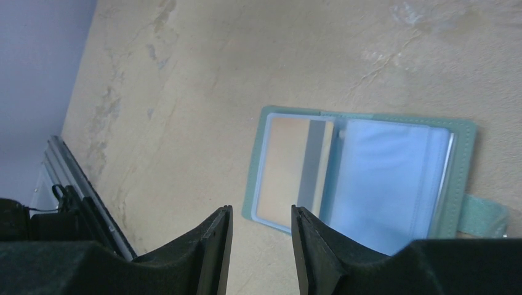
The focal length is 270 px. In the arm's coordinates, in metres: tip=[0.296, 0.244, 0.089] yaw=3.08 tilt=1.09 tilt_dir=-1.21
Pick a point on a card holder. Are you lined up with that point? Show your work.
Card holder: pixel (363, 177)
Where the gripper would land if lowered straight down: (324, 213)
Gap right in the picture ≈ 0.037 m
Gap up in the picture ≈ 0.024 m
Picture right, in the arm's axes = (cos(yaw), sin(yaw)) = (cos(3.08), sin(3.08)) = (-0.998, 0.062)
Picture up, in the arm's axes = (-sin(yaw), cos(yaw)) = (-0.062, -0.998)
Move = gap right · picture right + gap up · picture up = 0.037 · (-0.998, 0.062) + 0.024 · (-0.062, -0.998) = (-0.038, -0.022) m
Goal = tip + move = (0.296, 0.244) + (-0.038, -0.022) = (0.258, 0.222) m
Length of the move = √((-0.038)² + (-0.022)²) = 0.044 m
Lined up (within 0.02 m)? 0.044 ≥ 0.02, so no
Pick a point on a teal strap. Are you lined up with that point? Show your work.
Teal strap: pixel (486, 216)
Where the gripper would land if lowered straight down: (324, 213)
Gap right in the picture ≈ 0.099 m
Gap up in the picture ≈ -0.001 m
Picture right, in the arm's axes = (cos(yaw), sin(yaw)) = (cos(3.08), sin(3.08)) = (-0.998, 0.062)
Picture up, in the arm's axes = (-sin(yaw), cos(yaw)) = (-0.062, -0.998)
Move = gap right · picture right + gap up · picture up = 0.099 · (-0.998, 0.062) + (-0.001) · (-0.062, -0.998) = (-0.099, 0.007) m
Goal = tip + move = (0.296, 0.244) + (-0.099, 0.007) = (0.197, 0.251) m
Length of the move = √((-0.099)² + 0.007²) = 0.099 m
Lined up (within 0.02 m)? 0.099 ≥ 0.02, so no
